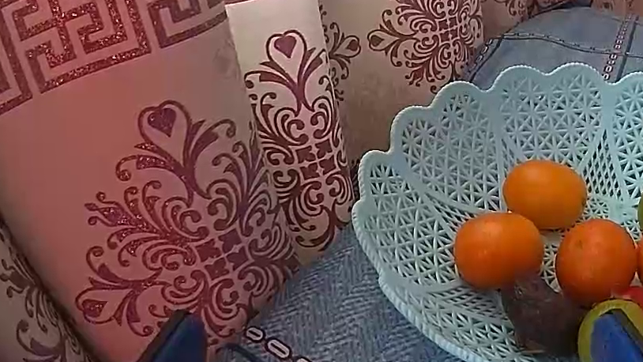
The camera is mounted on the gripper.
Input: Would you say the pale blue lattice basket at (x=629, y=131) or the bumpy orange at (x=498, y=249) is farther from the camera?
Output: Farther: the pale blue lattice basket
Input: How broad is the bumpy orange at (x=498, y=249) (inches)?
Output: Close to 1.6 in.
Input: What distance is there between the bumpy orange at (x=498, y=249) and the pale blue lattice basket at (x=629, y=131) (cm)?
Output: I'd say 12.9 cm.
